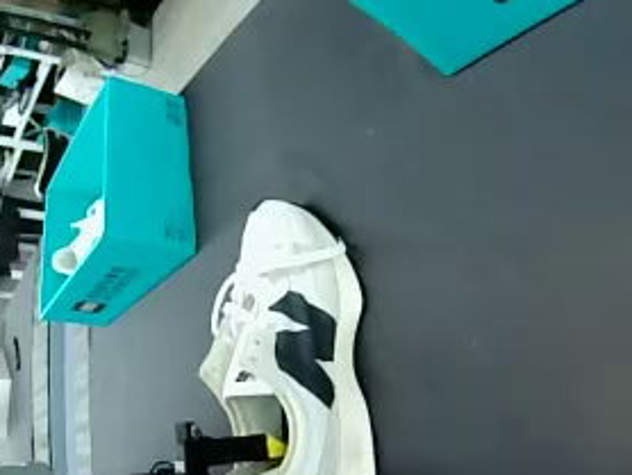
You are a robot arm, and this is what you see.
In the real scene, the spot at (101, 73) and the spot at (285, 96) are separated by 3144 millimeters, point to point.
Looking through the camera, the spot at (5, 412) is about 1685 millimeters away.
Measured from the camera, the spot at (564, 392) is 276 millimeters away.
Compared with the spot at (285, 96), the spot at (101, 73) is farther from the lens by 2565 millimeters.
A straight line from the spot at (583, 312) to the spot at (433, 185) would be 161 millimeters long.
